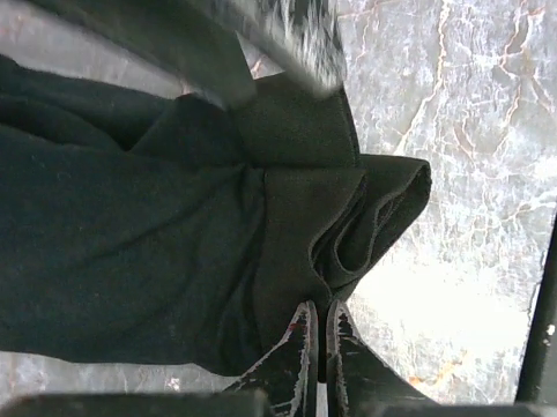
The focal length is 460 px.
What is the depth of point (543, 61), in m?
0.20
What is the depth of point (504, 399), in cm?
17.3
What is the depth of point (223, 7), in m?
0.09
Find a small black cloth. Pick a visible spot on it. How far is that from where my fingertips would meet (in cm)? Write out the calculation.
Where the fingertips would meet: at (324, 315), depth ≈ 14.9 cm
Small black cloth: at (145, 228), depth ≈ 15.5 cm
Ahead = object depth - fingertip depth = 15.5 - 14.9 = 0.6 cm
Right of the fingertips ≈ -6.2 cm
Down from the fingertips ≈ -2.9 cm
Distance = √(ahead² + right² + down²) = √(0.6² + (-6.2)² + (-2.9)²) = 6.9 cm
